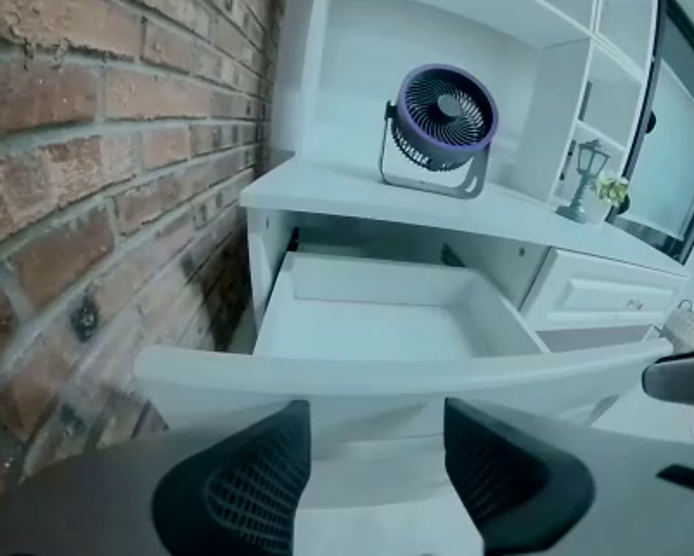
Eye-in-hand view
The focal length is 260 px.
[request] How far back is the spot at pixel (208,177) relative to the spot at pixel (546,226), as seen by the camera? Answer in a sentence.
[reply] My estimate is 8.5 centimeters.
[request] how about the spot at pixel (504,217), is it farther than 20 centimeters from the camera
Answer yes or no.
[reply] yes
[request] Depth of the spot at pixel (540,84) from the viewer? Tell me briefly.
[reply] 58.0 centimeters, roughly.
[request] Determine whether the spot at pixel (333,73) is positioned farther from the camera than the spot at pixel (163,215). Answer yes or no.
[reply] yes
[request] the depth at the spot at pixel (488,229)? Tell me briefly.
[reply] 27.0 centimeters from the camera.
